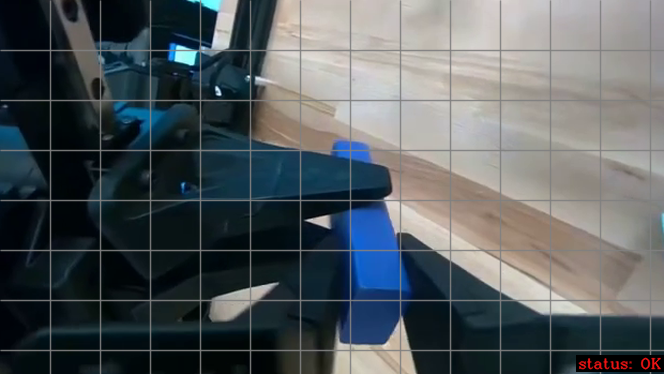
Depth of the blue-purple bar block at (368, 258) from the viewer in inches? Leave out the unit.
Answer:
3.6
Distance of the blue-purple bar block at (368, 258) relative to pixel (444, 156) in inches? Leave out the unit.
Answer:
8.1
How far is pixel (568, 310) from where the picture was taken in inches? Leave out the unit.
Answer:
8.3
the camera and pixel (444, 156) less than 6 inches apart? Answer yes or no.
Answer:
No.
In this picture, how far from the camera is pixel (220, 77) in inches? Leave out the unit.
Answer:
18.7
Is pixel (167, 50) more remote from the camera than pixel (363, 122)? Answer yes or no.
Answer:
Yes.
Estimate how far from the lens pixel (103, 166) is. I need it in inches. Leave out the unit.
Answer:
3.9
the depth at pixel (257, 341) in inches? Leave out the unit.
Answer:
1.4
